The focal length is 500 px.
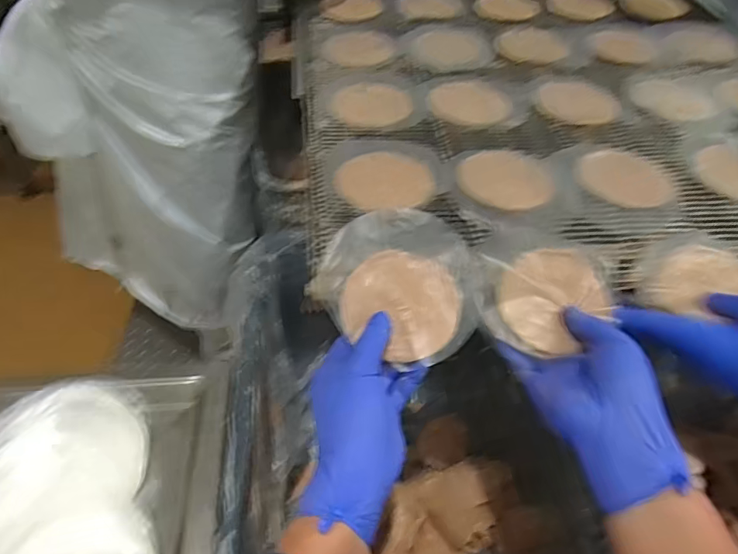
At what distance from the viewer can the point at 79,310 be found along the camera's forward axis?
1.98 m

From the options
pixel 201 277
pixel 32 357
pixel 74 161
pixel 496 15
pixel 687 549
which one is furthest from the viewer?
pixel 32 357

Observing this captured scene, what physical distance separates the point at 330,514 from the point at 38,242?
93.40 inches

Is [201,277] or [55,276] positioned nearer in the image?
[201,277]

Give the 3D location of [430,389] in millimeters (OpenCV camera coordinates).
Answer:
(94, 171, 763)

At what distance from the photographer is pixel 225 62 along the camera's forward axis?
71.9cm

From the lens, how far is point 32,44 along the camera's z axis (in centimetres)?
66.1

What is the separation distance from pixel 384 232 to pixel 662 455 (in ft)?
0.75

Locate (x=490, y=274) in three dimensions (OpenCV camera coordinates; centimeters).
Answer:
(9.4, -0.2, 38.9)

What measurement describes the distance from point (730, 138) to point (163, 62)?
68.8 centimetres

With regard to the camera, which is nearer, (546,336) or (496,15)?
(546,336)

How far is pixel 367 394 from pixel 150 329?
1.14 meters

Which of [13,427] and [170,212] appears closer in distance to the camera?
[13,427]

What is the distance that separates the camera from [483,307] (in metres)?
0.38

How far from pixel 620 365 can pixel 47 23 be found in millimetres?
787

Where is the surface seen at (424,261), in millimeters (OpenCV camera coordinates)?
(43, -12, 390)

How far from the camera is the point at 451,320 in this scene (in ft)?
1.25

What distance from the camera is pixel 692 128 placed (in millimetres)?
562

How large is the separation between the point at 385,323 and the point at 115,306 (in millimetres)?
1984

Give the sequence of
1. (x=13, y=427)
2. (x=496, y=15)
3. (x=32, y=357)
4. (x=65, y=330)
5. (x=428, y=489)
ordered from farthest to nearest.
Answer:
(x=65, y=330), (x=32, y=357), (x=496, y=15), (x=428, y=489), (x=13, y=427)

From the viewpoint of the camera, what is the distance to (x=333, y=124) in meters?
0.53

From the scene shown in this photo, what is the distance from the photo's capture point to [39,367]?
1691 millimetres

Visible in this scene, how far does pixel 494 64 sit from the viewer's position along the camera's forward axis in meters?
0.64
